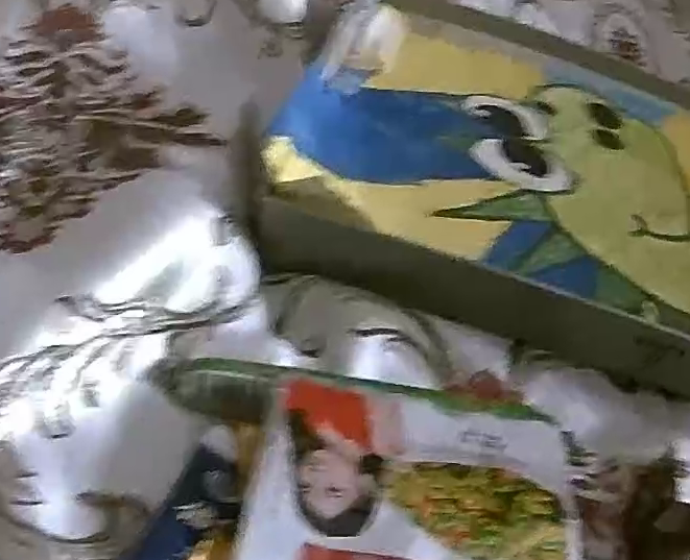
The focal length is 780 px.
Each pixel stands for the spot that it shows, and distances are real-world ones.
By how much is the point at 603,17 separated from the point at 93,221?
1.440ft

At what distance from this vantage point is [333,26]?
446mm

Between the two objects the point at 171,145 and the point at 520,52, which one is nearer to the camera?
the point at 171,145

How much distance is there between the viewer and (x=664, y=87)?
0.481 m

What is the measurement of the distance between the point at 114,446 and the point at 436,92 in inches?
12.16

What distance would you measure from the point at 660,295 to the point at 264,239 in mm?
193

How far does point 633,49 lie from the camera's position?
0.549 m

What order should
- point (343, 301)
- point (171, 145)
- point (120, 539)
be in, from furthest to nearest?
point (171, 145), point (343, 301), point (120, 539)

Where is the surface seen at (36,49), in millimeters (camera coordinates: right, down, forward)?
(-161, -131, 390)

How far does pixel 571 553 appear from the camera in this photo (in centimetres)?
21.3

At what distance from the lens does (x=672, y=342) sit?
0.292 m

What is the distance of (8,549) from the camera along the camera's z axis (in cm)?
17.2

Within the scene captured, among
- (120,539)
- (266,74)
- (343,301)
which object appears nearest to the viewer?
(120,539)

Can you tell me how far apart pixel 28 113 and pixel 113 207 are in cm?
10.9

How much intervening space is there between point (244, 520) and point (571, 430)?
0.144 meters

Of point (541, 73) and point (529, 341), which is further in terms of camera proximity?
point (541, 73)

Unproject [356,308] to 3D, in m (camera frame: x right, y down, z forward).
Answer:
(0.004, 0.011, 0.303)

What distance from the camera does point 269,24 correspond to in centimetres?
43.4

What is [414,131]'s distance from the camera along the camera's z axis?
0.417 m

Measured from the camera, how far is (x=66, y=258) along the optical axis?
0.261m

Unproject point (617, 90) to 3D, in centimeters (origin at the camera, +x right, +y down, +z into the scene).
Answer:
(18.1, -12.9, 48.5)

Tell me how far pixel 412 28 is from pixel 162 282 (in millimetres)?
291

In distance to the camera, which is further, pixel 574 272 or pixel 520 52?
pixel 520 52
